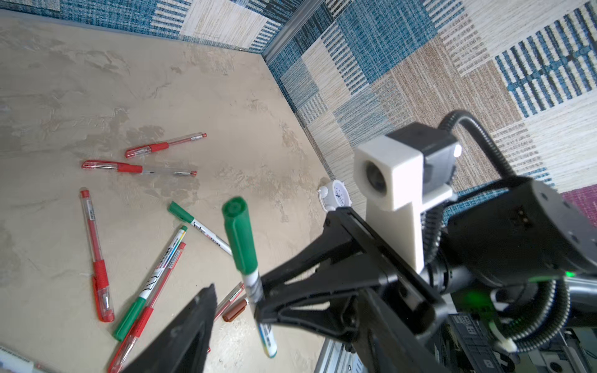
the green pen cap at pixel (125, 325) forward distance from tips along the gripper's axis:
8.2 cm.
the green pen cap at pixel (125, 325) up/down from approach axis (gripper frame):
16.0 cm down.
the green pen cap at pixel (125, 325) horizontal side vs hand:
Left.
